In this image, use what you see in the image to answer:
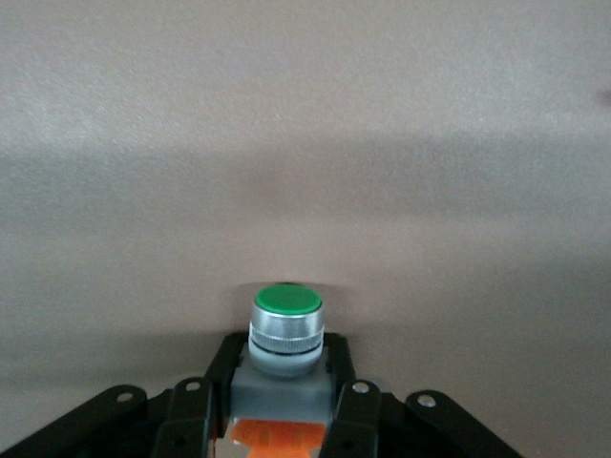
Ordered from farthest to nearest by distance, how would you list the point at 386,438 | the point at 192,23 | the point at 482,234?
1. the point at 482,234
2. the point at 192,23
3. the point at 386,438

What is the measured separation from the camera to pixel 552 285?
15.4cm

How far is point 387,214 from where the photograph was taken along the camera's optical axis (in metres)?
0.145

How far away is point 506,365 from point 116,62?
198mm

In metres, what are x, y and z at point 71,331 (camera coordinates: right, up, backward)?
(-0.098, -0.041, -0.152)

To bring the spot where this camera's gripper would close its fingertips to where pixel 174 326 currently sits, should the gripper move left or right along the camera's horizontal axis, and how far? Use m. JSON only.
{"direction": "left", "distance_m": 0.045}

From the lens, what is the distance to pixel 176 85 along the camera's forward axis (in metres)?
0.132

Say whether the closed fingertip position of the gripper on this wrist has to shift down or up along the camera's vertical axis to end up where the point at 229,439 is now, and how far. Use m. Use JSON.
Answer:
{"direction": "down", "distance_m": 0.031}

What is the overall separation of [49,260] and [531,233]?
19.3cm

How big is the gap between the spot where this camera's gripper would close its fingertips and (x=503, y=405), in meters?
0.100

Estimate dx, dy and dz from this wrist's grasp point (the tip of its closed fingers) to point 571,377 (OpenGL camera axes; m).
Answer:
(0.128, -0.003, 0.000)

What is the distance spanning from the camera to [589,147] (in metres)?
0.142

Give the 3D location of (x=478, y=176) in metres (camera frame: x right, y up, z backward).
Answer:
(0.066, 0.022, -0.143)

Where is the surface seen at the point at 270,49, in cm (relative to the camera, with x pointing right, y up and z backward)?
(-1.3, 6.5, -13.0)

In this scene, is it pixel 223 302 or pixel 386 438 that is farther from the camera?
pixel 223 302

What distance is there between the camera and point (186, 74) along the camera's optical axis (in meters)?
0.131

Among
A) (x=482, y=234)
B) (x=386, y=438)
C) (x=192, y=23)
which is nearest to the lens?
(x=386, y=438)

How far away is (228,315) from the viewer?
0.499 ft

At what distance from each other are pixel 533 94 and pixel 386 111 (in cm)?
5.5

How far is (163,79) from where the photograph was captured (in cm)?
13.1

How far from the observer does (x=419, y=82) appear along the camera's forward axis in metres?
0.134

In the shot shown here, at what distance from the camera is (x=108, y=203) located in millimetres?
140

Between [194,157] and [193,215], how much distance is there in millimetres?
22

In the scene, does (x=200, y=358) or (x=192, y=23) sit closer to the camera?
(x=192, y=23)

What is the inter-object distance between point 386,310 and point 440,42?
10.4cm

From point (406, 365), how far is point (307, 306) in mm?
59
